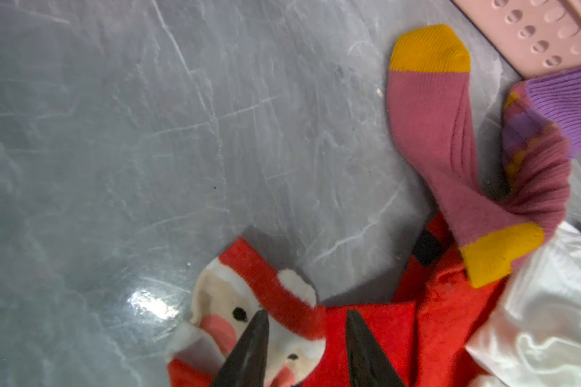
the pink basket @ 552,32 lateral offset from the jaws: Right: 7in
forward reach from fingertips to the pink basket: 5in
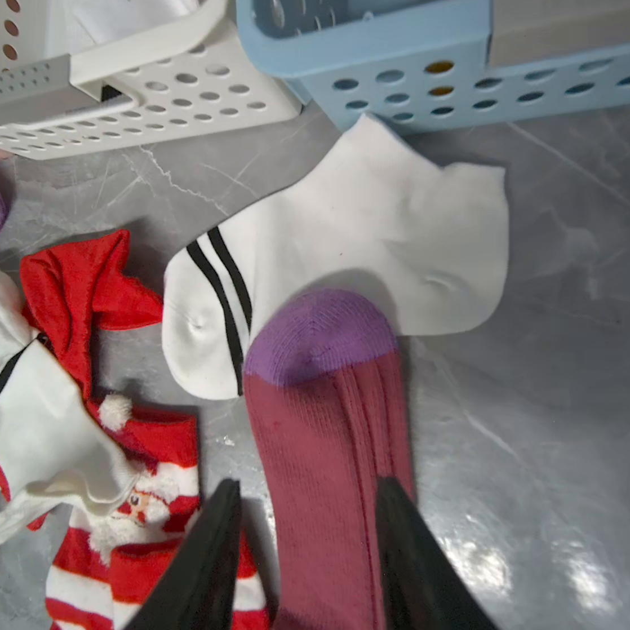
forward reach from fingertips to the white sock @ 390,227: 4in
